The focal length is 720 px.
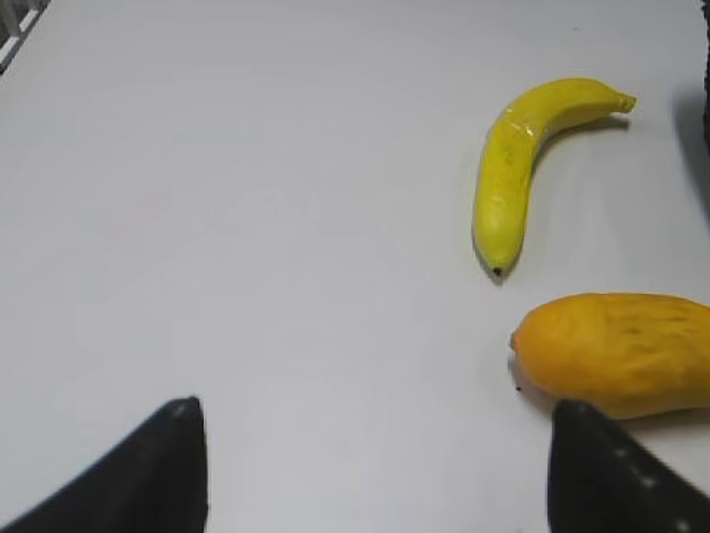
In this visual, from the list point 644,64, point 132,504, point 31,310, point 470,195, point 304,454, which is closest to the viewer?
point 132,504

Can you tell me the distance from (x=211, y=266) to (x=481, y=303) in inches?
6.47

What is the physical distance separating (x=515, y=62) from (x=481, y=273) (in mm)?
221

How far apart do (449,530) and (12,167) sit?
14.59 inches

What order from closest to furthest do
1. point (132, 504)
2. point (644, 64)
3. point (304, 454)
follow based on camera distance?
point (132, 504) → point (304, 454) → point (644, 64)

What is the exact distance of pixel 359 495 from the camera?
0.353 metres

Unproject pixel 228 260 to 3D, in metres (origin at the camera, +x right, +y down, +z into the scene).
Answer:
(-0.078, -0.004, 0.445)

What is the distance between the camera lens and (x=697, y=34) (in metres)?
0.599

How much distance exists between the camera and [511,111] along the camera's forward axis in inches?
19.13

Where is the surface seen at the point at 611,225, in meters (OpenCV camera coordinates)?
(0.165, -0.027, 0.465)

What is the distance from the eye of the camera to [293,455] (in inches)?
14.39

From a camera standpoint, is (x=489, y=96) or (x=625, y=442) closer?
(x=625, y=442)

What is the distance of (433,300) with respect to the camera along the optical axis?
16.78 inches

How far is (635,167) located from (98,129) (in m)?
0.379

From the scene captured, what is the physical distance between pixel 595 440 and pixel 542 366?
26.2 centimetres

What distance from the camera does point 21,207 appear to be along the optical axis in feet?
1.554

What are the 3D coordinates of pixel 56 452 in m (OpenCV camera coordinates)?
(-0.149, 0.093, 0.368)

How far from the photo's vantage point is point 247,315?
420 millimetres

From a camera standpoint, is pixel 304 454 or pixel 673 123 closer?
pixel 304 454

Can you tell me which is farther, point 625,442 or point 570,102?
point 570,102

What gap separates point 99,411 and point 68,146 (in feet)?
0.707

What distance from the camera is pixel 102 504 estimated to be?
0.085 meters

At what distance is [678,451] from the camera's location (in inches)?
14.46
